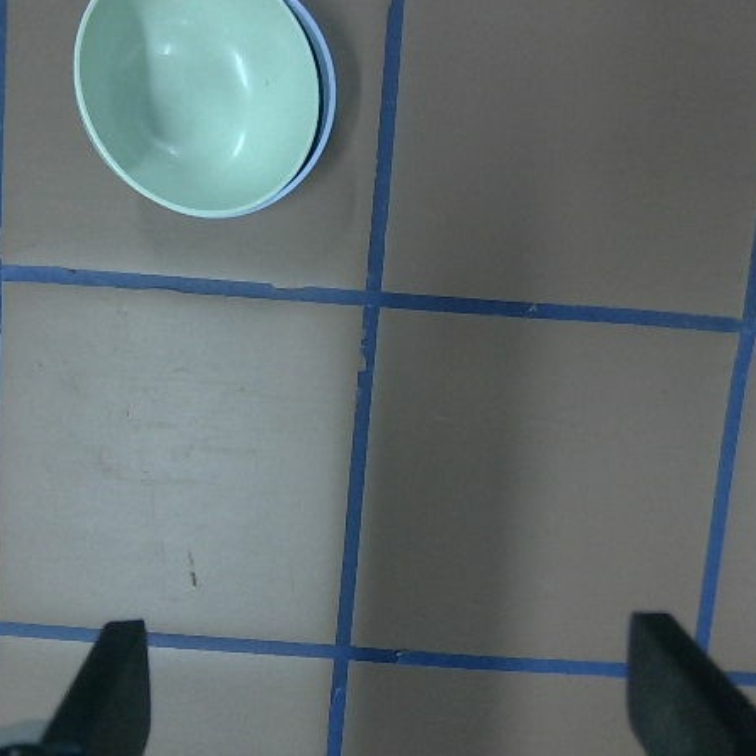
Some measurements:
In the end effector's frame, where vertically is the green bowl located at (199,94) compared with the gripper's line of pointing? [mm]
up: 177 millimeters

Sideways distance, fingertips to the green bowl? [mm]
left: 89 millimeters

Depth reading at the green bowl? [mm]
approx. 475 millimeters

